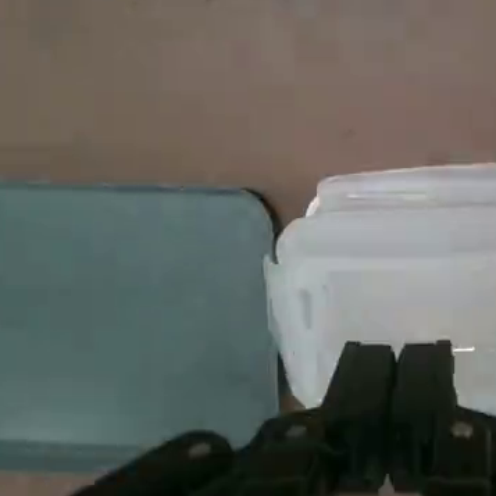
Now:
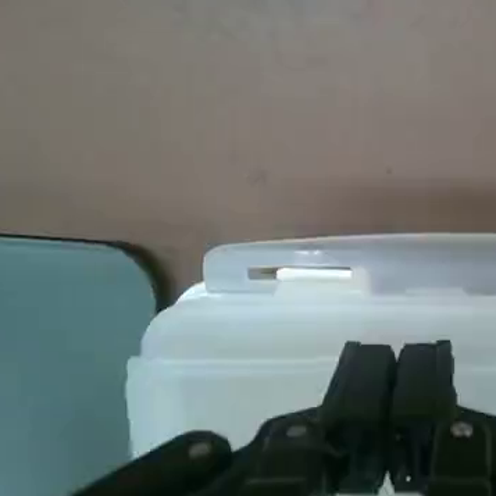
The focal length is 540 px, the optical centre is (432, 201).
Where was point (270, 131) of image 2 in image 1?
[359, 100]
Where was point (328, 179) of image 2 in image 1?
[402, 133]
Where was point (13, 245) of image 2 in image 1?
[175, 192]
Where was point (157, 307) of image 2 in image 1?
[279, 235]
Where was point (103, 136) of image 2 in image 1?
[238, 110]
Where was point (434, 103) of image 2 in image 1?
[478, 73]
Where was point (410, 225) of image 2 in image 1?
[464, 165]
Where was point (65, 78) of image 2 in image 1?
[211, 69]
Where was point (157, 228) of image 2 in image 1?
[278, 176]
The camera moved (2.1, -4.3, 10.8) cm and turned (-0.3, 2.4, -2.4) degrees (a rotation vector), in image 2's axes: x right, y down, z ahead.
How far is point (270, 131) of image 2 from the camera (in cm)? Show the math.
Same point in image 1: (359, 100)
Lens distortion: small
Corrected for the turn = (359, 100) rotated by (0.3, -2.4, 2.4) degrees = (340, 93)
Shift in x = 340 - 270 = 70 px
Pixels from centre = 340 - 432 = -92 px
Depth = (focal length * move right - pixels from centre * move ahead) / shift = (540 * 2.1 - (-92) * 10.8) / 70 = (1134 - (-993.6)) / 70 = 2127.6 / 70 = 30.4 cm
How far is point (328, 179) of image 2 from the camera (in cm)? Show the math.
Same point in image 1: (402, 133)
Lens distortion: small
Corrected for the turn = (402, 133) rotated by (0.3, -2.4, 2.4) degrees = (382, 128)
Shift in x = 382 - 328 = 54 px
Pixels from centre = 382 - 432 = -50 px
Depth = (focal length * move right - pixels from centre * move ahead) / shift = (540 * 2.1 - (-50) * 10.8) / 54 = (1134 - (-540)) / 54 = 1674 / 54 = 31.0 cm
